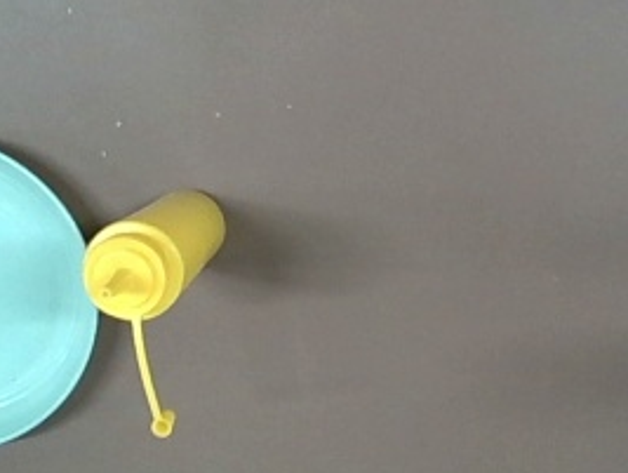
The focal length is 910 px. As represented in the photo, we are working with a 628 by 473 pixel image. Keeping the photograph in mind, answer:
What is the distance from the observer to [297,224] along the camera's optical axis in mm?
563

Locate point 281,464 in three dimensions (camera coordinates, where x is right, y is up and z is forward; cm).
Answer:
(-2.1, -14.8, 59.4)

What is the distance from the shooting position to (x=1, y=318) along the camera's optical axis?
581mm

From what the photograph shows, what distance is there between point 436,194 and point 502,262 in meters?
0.059

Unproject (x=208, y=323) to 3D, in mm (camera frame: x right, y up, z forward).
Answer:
(-66, -55, 579)

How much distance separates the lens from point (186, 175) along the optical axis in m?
0.563

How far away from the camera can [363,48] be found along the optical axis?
0.540 meters

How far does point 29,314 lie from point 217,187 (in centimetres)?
14.2

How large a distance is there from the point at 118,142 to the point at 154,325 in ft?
0.383

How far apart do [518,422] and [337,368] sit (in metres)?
0.121

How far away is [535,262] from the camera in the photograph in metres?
0.557

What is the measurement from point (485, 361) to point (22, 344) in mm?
291

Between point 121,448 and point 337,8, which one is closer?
point 337,8

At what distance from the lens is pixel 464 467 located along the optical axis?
1.921 feet

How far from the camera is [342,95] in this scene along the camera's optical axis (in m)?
0.546

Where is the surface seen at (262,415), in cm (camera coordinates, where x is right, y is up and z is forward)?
(-3.2, -11.4, 58.8)

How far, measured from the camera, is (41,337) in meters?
0.579

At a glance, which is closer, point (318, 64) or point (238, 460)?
point (318, 64)

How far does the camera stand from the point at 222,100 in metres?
0.552

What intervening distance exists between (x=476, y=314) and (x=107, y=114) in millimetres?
257
